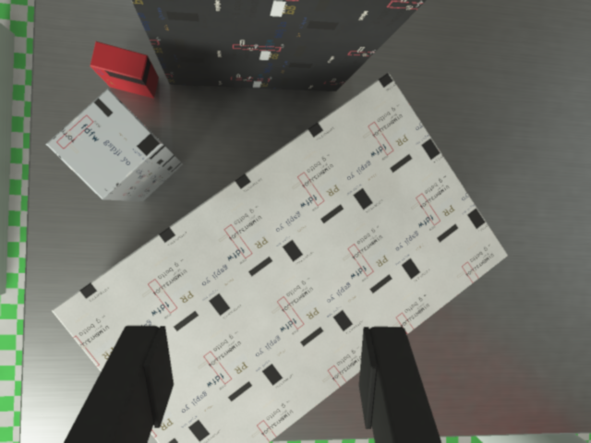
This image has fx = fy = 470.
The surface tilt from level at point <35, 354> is 0°.
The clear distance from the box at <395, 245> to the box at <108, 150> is 3.2 cm.
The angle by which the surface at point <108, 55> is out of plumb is 90°.
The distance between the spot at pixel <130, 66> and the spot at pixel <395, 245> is 22.0 cm.
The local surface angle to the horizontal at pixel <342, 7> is 90°.
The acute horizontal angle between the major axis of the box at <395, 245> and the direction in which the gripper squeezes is 36°.
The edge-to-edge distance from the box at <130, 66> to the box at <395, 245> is 9.6 cm.
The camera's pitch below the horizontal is 81°.
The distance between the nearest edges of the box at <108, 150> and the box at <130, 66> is 2.5 cm.
